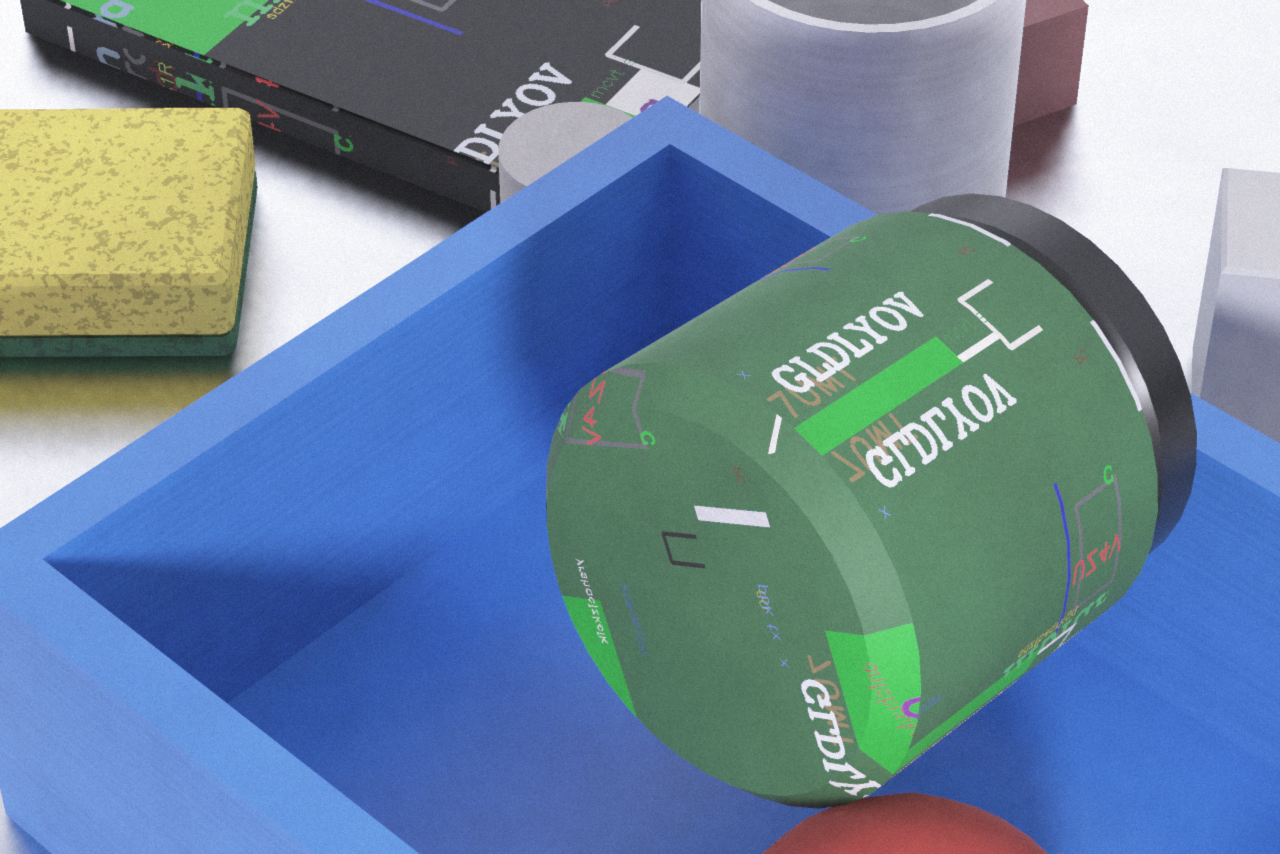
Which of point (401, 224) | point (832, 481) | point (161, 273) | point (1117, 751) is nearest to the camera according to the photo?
point (832, 481)

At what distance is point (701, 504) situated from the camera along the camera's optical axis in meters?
0.530

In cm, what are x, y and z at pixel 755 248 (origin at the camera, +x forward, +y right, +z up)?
(66.9, 2.5, 3.9)

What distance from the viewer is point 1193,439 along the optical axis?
0.572 meters

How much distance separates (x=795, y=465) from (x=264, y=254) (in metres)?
0.279

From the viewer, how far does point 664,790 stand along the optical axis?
2.068 ft

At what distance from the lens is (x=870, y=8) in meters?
0.760

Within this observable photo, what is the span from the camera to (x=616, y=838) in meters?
0.621

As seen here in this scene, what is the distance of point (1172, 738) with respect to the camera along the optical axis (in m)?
0.641

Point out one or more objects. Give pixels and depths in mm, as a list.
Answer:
- jar (868, 493): 512 mm

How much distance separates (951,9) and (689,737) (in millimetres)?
255

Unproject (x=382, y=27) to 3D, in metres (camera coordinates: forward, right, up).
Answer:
(0.804, -0.068, 0.105)

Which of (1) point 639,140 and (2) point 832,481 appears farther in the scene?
(1) point 639,140

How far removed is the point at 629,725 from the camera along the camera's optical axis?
0.643 meters

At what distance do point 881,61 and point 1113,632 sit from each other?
13.8 centimetres

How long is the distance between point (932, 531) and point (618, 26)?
1.041 feet

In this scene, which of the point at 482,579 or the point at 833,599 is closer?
the point at 833,599

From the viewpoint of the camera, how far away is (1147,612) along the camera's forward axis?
63.8 centimetres
